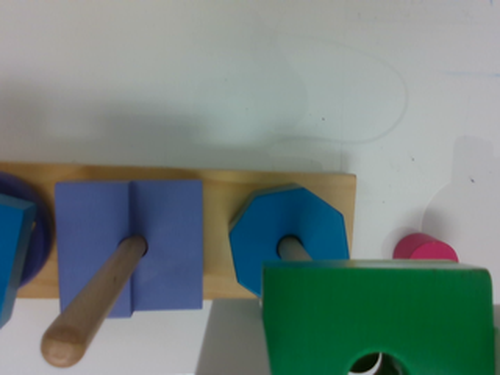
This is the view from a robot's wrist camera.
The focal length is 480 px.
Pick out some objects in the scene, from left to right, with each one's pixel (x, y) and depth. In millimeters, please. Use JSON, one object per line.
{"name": "blue block", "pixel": [17, 216], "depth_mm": 242}
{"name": "purple round block", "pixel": [41, 239], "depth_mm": 287}
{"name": "purple square block", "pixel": [91, 217], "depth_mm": 264}
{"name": "blue block", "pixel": [92, 219], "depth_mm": 265}
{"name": "blue block", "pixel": [167, 214], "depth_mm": 276}
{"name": "wooden peg board", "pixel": [224, 191], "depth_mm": 309}
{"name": "blue octagonal block", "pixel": [269, 216], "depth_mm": 278}
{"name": "pink cylinder", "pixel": [416, 246], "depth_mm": 316}

